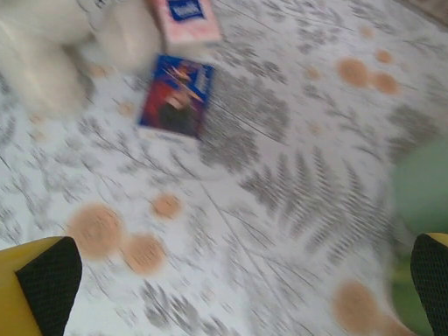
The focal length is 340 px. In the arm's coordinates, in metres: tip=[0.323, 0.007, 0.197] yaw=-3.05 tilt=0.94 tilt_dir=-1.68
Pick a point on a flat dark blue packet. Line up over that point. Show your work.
Flat dark blue packet: pixel (179, 95)
Spot straight below the gripper: (177, 280)
Offset right in the picture: about -0.012 m
Offset up in the picture: about 0.141 m
Picture right, in the arm's axes = (cos(yaw), sin(yaw)) = (cos(-3.05), sin(-3.05)) = (-0.996, -0.091)
Picture up, in the arm's axes = (-sin(yaw), cos(yaw)) = (0.091, -0.996)
Move = offset right * picture right + offset up * picture up = -0.012 * (-0.996, -0.091) + 0.141 * (0.091, -0.996) = (0.025, -0.139) m
Target = tip + move = (0.323, 0.007) + (0.025, -0.139) = (0.348, -0.132) m
Length of the move = sqrt(0.025^2 + (-0.139)^2) = 0.141 m
Lined up to begin with (within 0.02 m)? 0.141 >= 0.02, so no
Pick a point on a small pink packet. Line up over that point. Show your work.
Small pink packet: pixel (185, 12)
Spot straight below the gripper: (177, 280)
Offset right in the picture: about -0.013 m, ignoring height (the point only appears right of the landing spot because of the viewpoint)
Offset up in the picture: about 0.234 m
Picture right, in the arm's axes = (cos(yaw), sin(yaw)) = (cos(-3.05), sin(-3.05)) = (-0.996, -0.091)
Picture up, in the arm's axes = (-sin(yaw), cos(yaw)) = (0.091, -0.996)
Move = offset right * picture right + offset up * picture up = -0.013 * (-0.996, -0.091) + 0.234 * (0.091, -0.996) = (0.034, -0.232) m
Target = tip + move = (0.323, 0.007) + (0.034, -0.232) = (0.357, -0.225) m
Length of the move = sqrt(0.034^2 + (-0.232)^2) = 0.234 m
Lined up to begin with (within 0.02 m)? 0.234 >= 0.02, so no
